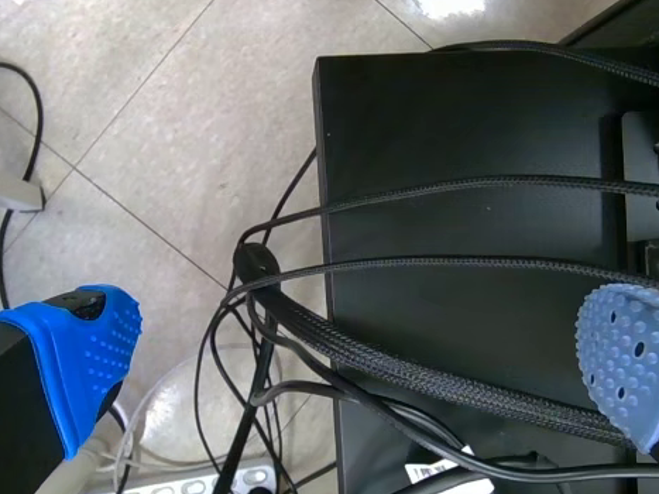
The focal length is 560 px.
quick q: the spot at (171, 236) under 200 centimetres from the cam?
yes
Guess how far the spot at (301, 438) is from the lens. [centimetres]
76.7 centimetres
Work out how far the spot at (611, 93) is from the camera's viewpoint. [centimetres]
30.9 centimetres
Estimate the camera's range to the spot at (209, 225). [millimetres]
783 millimetres
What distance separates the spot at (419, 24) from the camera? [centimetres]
81.6 centimetres
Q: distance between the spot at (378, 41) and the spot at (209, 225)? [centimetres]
35.5 centimetres
